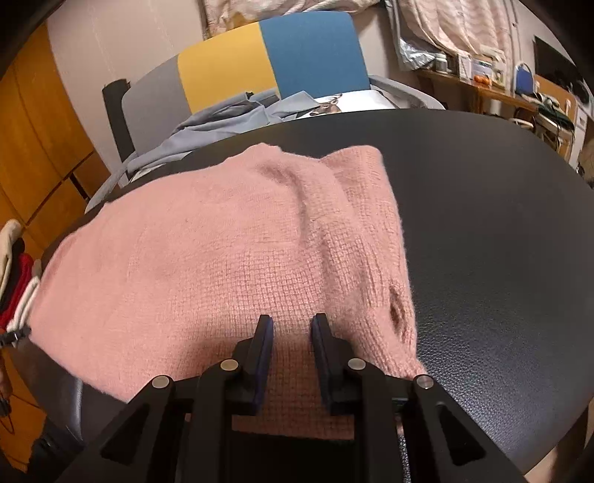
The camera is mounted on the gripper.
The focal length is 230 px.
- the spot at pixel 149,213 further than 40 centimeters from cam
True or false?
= false
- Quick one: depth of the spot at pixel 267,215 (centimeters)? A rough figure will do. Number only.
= 17
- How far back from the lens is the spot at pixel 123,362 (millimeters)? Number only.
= 116
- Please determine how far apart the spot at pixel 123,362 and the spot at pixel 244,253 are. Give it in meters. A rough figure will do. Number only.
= 0.12
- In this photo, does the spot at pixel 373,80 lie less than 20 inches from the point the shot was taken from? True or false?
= false
